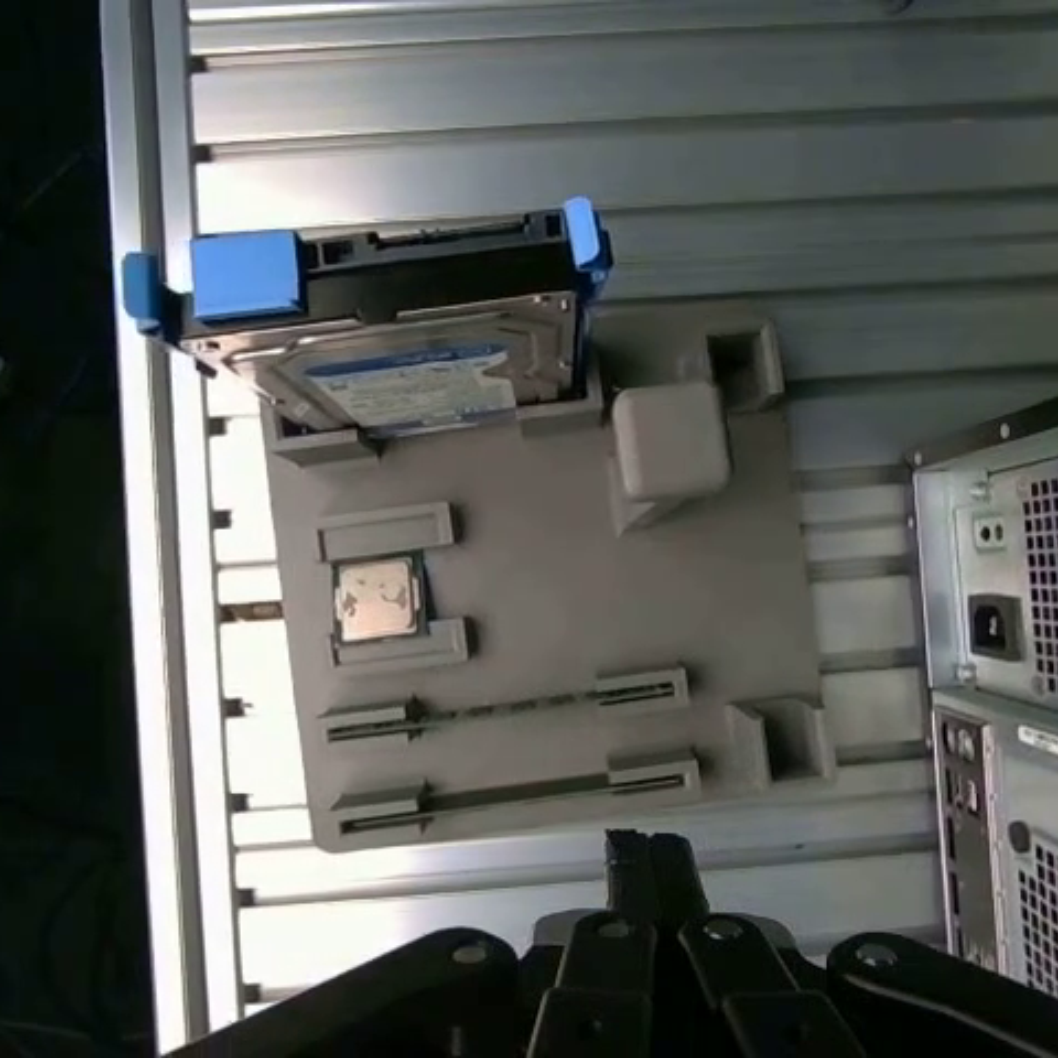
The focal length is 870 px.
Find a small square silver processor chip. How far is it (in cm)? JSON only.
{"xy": [375, 596], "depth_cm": 35.3}
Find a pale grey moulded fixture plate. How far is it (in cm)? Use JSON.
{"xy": [538, 640], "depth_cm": 36.3}
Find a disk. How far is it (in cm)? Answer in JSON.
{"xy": [397, 351], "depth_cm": 24.3}
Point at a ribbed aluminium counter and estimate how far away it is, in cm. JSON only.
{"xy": [761, 135], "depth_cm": 38.1}
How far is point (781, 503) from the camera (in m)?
0.37
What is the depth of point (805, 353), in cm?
37.8
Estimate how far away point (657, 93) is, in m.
0.38
